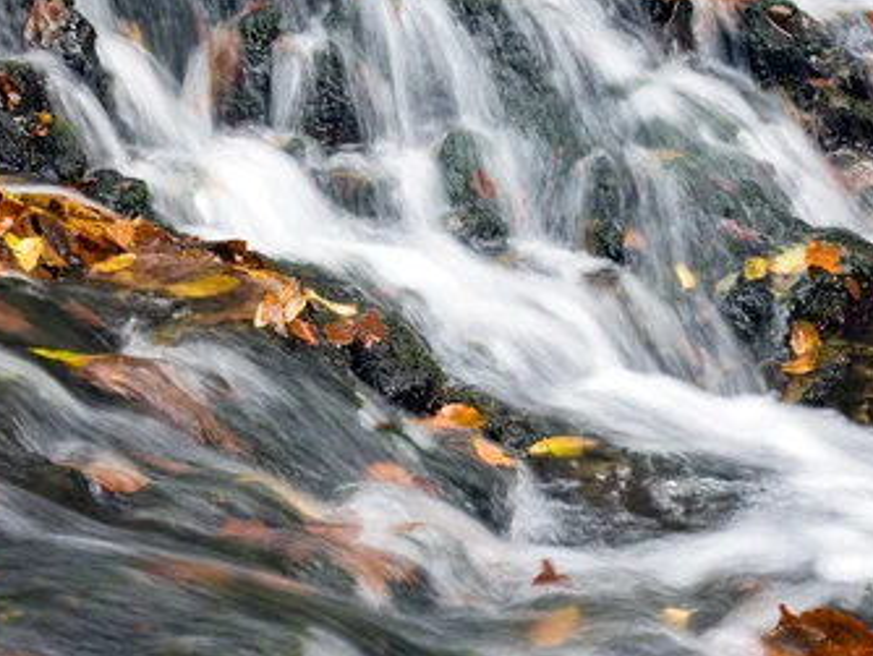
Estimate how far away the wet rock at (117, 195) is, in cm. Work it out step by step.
Endpoints: (83, 178), (152, 204)
True span: about 28.4 cm
Span in pixels = sqrt((152 - 83)^2 + (204 - 178)^2) = 74 px
Focal length: about 1520 px
Distance = focal length * true span / span in pixels = 1520 * 28.4 / 74 = 583.4 cm
